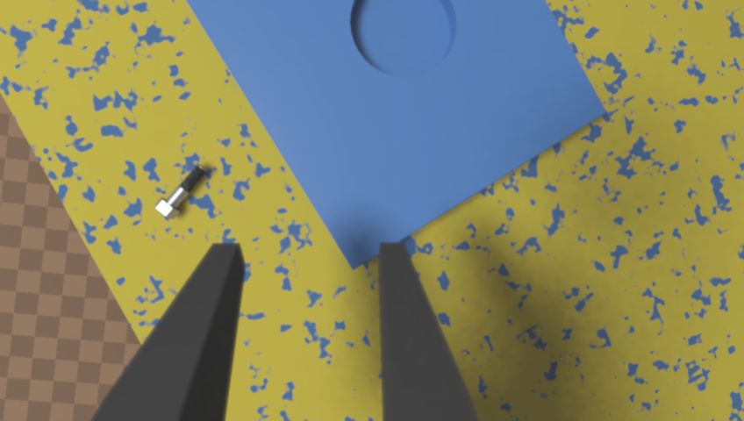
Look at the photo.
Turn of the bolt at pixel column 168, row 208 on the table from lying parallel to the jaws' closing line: 50 degrees
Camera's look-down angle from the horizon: 84 degrees
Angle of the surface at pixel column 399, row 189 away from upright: 90 degrees
